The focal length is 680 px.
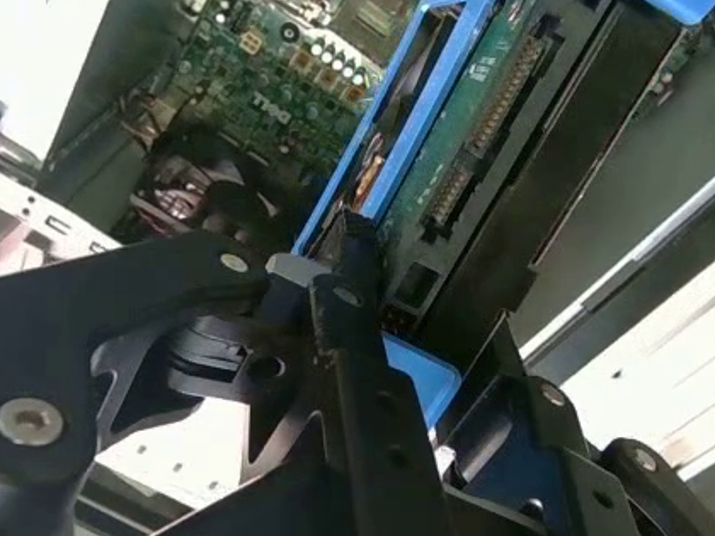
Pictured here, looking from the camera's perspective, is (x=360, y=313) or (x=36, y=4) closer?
(x=360, y=313)

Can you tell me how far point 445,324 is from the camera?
0.134 metres

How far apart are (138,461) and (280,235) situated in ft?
1.351

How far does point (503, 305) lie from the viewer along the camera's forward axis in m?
0.134

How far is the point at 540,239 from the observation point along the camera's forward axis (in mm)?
130

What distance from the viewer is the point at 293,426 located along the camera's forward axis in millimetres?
103

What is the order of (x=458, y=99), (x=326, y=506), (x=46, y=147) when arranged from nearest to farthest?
(x=326, y=506) → (x=458, y=99) → (x=46, y=147)

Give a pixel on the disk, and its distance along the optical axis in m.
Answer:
(509,169), 0.127 m

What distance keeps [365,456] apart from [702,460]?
60.3 centimetres

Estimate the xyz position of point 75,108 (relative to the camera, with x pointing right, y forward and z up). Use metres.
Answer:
(-0.127, 0.310, 0.072)

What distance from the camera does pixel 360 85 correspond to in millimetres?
419

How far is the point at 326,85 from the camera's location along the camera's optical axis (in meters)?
0.423

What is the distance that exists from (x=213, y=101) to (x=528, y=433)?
1.213 ft

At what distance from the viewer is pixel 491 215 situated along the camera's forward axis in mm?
129

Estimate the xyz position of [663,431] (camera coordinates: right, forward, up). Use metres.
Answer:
(0.264, 0.565, -0.141)

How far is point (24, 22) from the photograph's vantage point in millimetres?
279

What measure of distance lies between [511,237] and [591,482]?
0.051 m

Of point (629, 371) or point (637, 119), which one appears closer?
point (637, 119)
